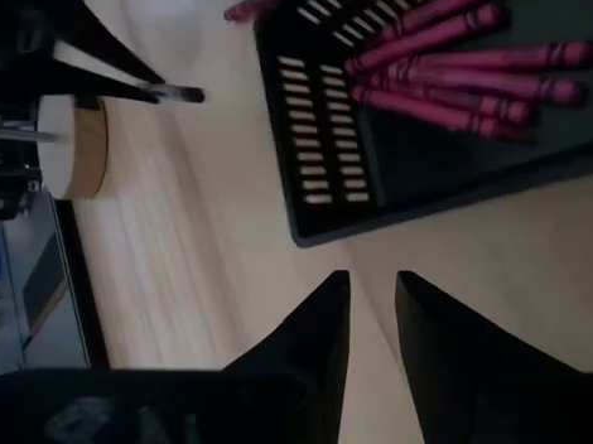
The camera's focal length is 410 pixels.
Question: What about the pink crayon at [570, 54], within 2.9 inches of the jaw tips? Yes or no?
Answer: No.

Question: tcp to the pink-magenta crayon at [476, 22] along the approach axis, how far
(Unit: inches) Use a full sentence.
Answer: The fingertips would draw even with the pink-magenta crayon at [476, 22] after a forward move of 3.7 inches.

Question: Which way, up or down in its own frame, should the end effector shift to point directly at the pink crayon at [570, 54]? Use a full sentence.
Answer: In the gripper's own frame, the vertical direction toward the pink crayon at [570, 54] is up.

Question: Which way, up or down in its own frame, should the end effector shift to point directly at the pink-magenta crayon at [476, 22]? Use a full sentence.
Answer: For pointing at the pink-magenta crayon at [476, 22], the required vertical shift in the gripper's frame is up.

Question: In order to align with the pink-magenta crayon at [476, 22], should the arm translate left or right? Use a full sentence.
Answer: To grasp the pink-magenta crayon at [476, 22], the jaws have to slide right.

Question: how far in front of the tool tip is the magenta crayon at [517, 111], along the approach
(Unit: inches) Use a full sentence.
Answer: Projected onto the approach axis, the distance from the fingertips to the magenta crayon at [517, 111] comes to 2.8 inches.

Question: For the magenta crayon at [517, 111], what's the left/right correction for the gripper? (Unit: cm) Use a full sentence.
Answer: The sideways correction needed to align the end effector with the magenta crayon at [517, 111] is 6.1 centimetres right.

